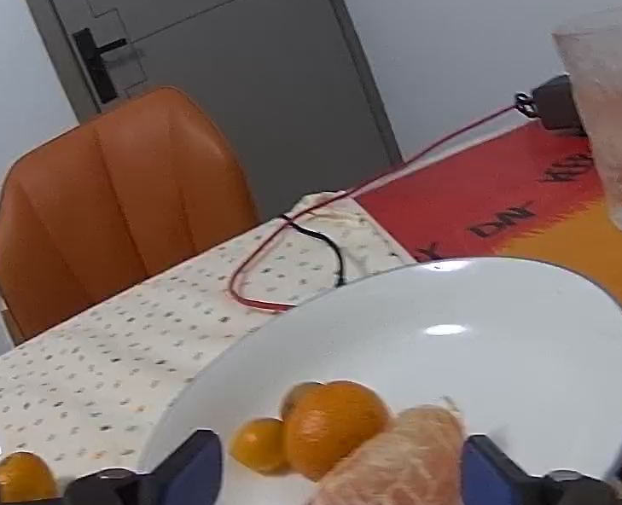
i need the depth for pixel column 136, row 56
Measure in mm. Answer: 1840 mm from the camera.
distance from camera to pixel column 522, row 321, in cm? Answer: The depth is 27.5 cm.
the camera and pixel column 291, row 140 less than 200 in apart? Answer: Yes
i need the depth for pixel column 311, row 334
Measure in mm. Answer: Pixel column 311, row 334 sits about 329 mm away.
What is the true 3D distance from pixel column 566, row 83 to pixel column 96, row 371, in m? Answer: Estimated: 0.461 m.
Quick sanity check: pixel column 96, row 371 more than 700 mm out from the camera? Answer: No
